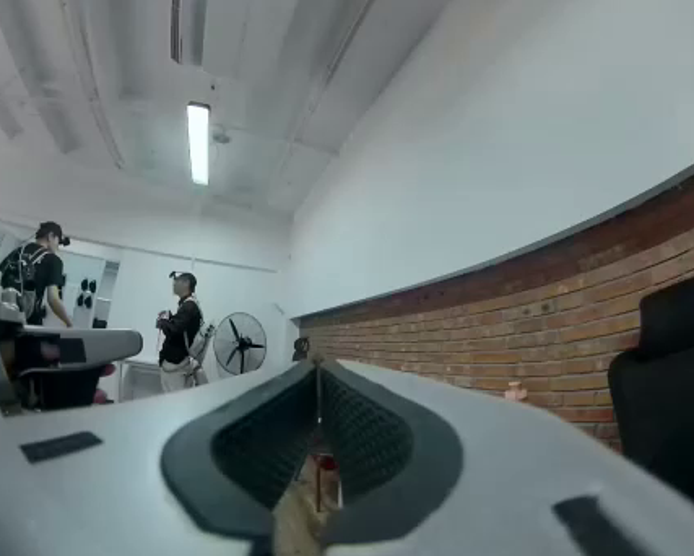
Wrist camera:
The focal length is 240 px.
1. How much extra distance from the camera does the surface at [155, 93] have compared with the surface at [281, 26]?
Approximately 0.72 m.
2. How much extra distance from the camera does the surface at [291, 210] have compared with the surface at [503, 278]?
Approximately 2.76 m.
3. How much extra distance from the camera does the surface at [320, 249] have compared with the surface at [333, 31]?
Approximately 1.32 m.
4. How far is the surface at [155, 93] located from the surface at [333, 31]?
roughly 2.01 m
5. Estimate the real-world distance between the surface at [281, 26] and the surface at [153, 288].
Best guess: 3.25 m.
6. Is the surface at [153, 288] out past 2 m from the camera?
Yes
7. What's the length of the vector from the surface at [503, 278] to the surface at [320, 249]?
Roughly 1.91 m in a straight line.
